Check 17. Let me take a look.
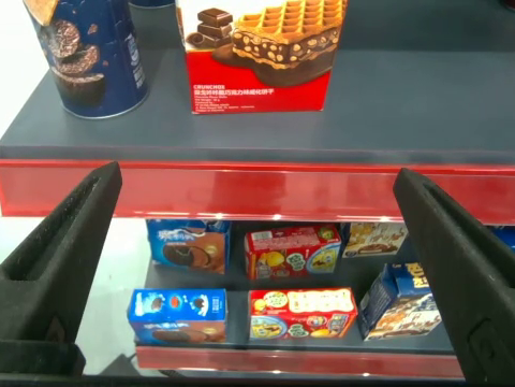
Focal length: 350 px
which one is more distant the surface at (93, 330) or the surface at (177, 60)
surface at (93, 330)
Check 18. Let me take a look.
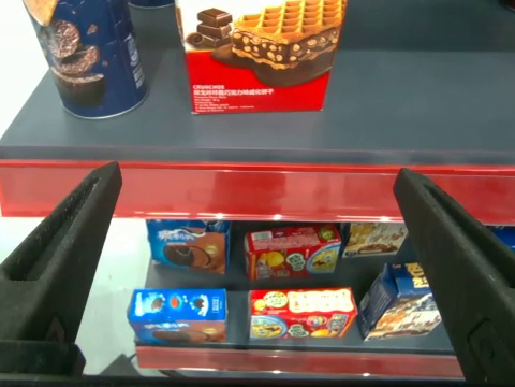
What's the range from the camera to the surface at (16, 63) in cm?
204.0
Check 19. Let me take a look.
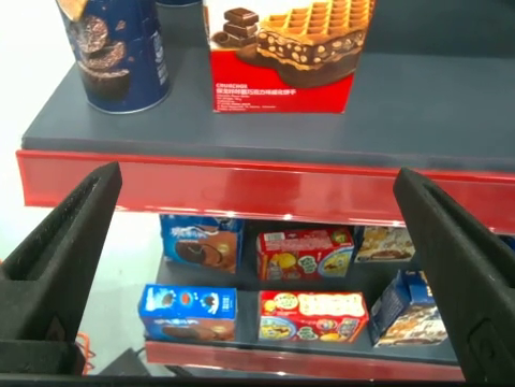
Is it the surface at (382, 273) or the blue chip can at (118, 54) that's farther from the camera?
surface at (382, 273)
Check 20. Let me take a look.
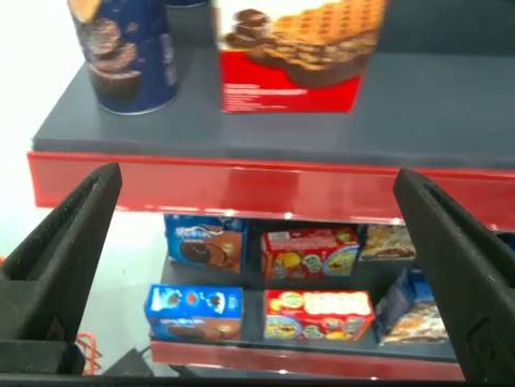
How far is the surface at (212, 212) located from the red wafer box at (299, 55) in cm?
11.9
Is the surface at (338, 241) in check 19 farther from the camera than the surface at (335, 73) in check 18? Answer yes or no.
Yes.
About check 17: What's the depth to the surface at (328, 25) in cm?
21.3
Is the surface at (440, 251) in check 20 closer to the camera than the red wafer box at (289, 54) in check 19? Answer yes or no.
Yes.
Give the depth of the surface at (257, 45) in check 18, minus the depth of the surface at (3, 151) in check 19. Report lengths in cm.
-137.4
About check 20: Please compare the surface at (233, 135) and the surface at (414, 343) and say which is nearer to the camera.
surface at (233, 135)
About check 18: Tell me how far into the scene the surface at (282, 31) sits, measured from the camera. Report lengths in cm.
21.3
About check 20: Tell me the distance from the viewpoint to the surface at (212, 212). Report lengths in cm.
24.9
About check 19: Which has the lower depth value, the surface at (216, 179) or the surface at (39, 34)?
surface at (216, 179)
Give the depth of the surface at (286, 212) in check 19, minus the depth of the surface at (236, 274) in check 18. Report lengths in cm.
-37.4
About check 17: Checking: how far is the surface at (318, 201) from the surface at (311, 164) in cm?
2.6
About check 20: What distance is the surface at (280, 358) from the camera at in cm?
54.0
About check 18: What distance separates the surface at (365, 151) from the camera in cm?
23.7
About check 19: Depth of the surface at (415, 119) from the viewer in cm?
26.1
